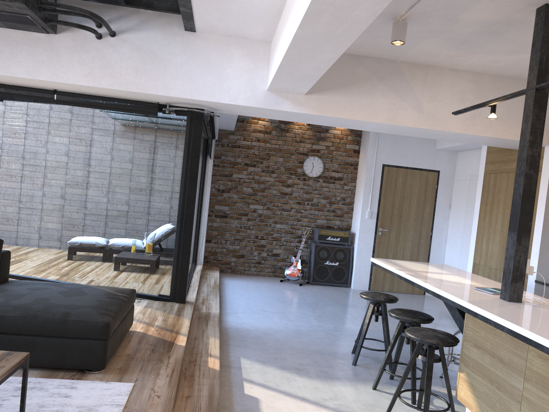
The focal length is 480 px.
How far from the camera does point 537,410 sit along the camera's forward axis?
229 centimetres

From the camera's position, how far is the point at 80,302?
326cm

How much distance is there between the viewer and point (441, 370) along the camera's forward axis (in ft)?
14.3

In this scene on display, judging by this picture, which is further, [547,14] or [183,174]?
[183,174]

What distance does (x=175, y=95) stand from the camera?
4.41 meters

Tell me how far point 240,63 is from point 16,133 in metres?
2.78

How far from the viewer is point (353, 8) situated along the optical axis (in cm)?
237

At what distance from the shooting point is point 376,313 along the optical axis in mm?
4322

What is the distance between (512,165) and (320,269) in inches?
136

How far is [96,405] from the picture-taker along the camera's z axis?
260 cm

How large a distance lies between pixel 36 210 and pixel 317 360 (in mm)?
3509

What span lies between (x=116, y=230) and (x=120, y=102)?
1376mm

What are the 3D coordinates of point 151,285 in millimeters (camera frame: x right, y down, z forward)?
(-1317, 771, 5109)

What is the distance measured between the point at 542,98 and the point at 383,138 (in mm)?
4792

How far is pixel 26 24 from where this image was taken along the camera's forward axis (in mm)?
4032

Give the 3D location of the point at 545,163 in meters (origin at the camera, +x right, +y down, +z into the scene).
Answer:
(2.86, -0.52, 5.02)

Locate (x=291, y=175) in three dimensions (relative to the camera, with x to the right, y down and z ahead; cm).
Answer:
(30, -65, 820)

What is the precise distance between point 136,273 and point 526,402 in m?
3.91

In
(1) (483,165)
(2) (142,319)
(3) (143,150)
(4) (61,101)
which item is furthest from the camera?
(1) (483,165)

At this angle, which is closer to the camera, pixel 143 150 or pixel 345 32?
pixel 345 32

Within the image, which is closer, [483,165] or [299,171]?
[483,165]

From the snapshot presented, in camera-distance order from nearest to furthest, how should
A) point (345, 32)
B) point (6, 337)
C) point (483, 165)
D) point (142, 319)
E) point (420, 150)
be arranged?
point (345, 32)
point (6, 337)
point (142, 319)
point (483, 165)
point (420, 150)

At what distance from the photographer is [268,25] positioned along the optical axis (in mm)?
4025
